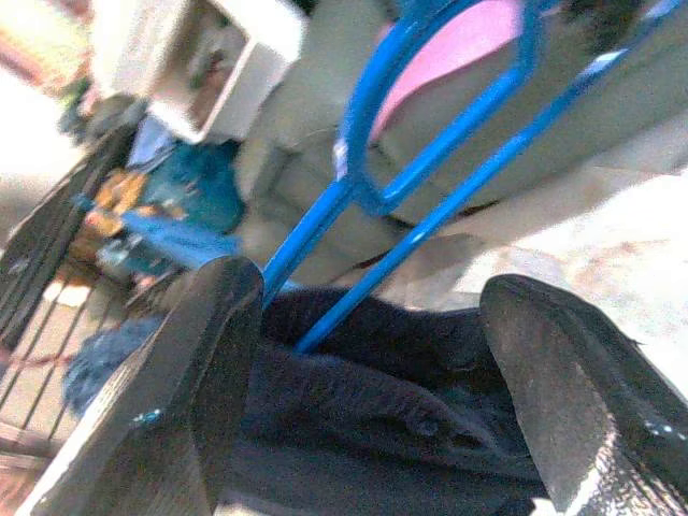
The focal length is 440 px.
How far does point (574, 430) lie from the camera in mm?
63

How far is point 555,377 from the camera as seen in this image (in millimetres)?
68

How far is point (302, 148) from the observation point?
942mm

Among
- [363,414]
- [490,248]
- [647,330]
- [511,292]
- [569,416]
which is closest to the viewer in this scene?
[569,416]

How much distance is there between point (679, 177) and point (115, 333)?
1009 millimetres

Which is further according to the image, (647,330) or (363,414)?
(647,330)

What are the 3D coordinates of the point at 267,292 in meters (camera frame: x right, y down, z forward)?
(-0.022, 0.010, 0.121)

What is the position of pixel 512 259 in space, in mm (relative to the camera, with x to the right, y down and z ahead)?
(378, 5, 978)

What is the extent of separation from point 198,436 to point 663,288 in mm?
891

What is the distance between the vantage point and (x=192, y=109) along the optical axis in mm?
1123

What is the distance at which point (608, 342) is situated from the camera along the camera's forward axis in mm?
64

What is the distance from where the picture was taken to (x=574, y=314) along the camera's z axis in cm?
7.1

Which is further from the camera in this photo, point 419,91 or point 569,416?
point 419,91

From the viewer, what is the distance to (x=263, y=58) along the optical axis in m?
1.015

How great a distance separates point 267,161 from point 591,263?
720mm

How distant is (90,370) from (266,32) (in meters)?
0.809

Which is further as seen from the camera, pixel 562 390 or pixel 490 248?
pixel 490 248

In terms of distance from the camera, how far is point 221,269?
84 millimetres

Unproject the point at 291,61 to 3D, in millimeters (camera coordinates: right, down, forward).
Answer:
(-131, -477, 1050)

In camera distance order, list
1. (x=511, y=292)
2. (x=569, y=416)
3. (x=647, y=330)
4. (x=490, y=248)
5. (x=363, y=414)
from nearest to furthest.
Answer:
(x=569, y=416) → (x=511, y=292) → (x=363, y=414) → (x=647, y=330) → (x=490, y=248)

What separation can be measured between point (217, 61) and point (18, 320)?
2.517 feet

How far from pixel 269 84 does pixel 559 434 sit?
3.703 ft

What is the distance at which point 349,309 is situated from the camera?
0.114 m
